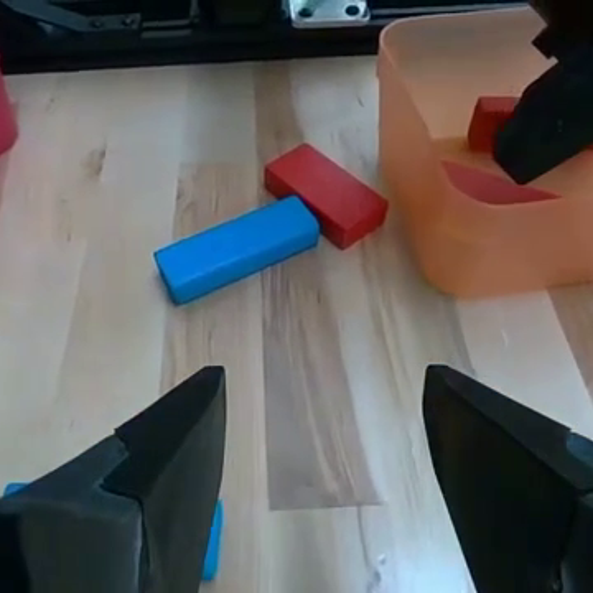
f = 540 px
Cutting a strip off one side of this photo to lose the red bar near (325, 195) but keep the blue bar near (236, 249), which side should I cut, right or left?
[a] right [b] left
[a] right
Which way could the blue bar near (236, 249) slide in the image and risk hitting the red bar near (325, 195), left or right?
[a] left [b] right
[b] right
